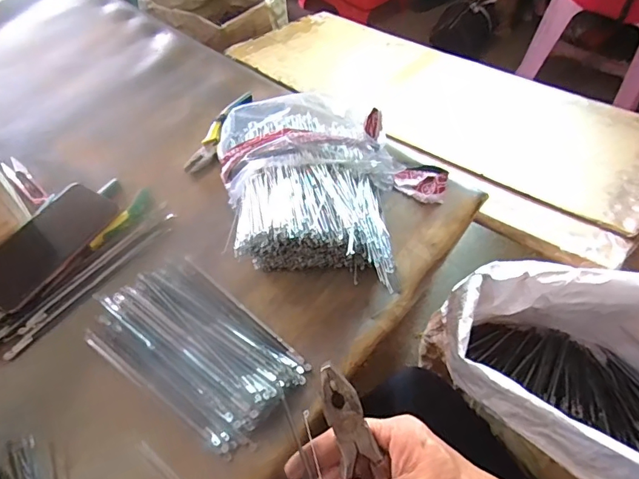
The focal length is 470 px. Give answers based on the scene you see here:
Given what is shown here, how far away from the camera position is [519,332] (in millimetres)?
822

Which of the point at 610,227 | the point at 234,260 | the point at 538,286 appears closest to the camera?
the point at 234,260

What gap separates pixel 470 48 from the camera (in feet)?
6.00

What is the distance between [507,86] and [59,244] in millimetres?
951

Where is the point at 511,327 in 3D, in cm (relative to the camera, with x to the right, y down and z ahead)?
(33.6, 15.5, 82.2)

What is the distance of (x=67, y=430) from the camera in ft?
1.41

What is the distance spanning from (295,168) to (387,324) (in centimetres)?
19.3

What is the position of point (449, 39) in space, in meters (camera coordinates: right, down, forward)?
(0.504, -0.776, 1.802)

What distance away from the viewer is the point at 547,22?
1400mm

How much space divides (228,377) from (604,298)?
1.521 feet

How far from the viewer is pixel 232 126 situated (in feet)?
1.85

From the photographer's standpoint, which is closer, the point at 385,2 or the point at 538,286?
the point at 538,286

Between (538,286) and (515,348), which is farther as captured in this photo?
(515,348)

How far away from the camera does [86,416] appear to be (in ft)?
1.44

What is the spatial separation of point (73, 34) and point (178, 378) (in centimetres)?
62.5

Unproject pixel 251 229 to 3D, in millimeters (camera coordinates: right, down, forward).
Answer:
(-68, -11, 476)

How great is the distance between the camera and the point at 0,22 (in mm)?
789

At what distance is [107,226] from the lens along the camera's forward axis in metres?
0.54

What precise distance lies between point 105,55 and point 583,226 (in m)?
0.78

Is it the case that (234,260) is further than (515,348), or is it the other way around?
(515,348)

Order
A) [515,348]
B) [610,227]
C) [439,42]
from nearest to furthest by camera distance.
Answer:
[610,227]
[515,348]
[439,42]

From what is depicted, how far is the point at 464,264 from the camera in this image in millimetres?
1337

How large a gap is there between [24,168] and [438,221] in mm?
525
